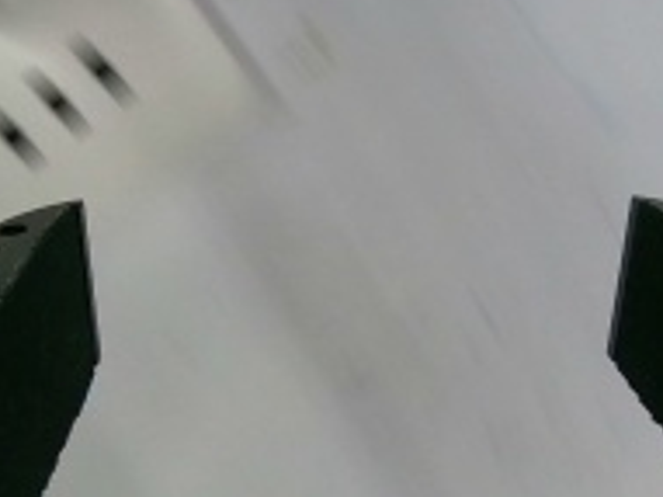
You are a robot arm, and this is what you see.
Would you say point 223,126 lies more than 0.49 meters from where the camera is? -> no
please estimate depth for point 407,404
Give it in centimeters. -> The depth is 23.2 centimeters.
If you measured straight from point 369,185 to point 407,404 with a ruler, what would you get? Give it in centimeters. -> Best guess: 6.7 centimeters.
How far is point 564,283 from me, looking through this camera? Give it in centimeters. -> 23.8 centimeters, roughly.
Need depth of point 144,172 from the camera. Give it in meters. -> About 0.214 meters.
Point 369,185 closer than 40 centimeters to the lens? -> yes
